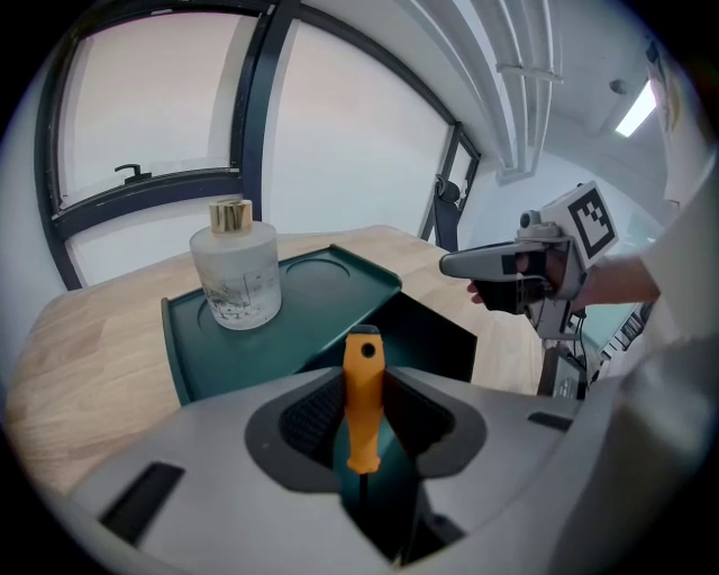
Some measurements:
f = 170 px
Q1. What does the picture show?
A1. A wide-angle view from a gripper holding an orange-handled tool over a table with a green tray and a frosted bottle.

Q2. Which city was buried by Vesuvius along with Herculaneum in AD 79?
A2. Pompeii was buried along with Herculaneum in AD 79.

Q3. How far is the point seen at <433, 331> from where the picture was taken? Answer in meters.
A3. 0.215 m

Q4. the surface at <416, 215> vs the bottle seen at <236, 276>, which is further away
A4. the surface at <416, 215>

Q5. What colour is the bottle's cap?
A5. Gold

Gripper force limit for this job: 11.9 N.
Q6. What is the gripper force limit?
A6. The gripper force limit is 11.9 N.

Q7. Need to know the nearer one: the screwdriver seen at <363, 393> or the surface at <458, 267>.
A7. the screwdriver seen at <363, 393>

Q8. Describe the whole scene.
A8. A gripper holds an orange-handled tool above a dark box on a light wooden table. A frosted bottle with a gold cap stands on a green tray, with frosted windows behind it. On the right, a hand holds another gripper with a black-and-white square marker on it.

